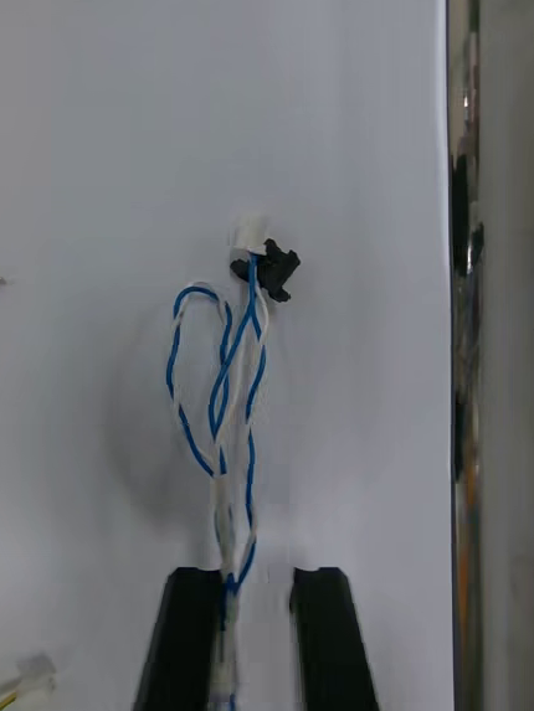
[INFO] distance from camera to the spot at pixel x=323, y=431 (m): 0.116
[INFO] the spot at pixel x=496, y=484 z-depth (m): 0.118
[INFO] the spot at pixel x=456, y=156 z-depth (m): 0.104
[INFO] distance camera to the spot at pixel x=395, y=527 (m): 0.124
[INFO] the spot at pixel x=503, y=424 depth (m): 0.114
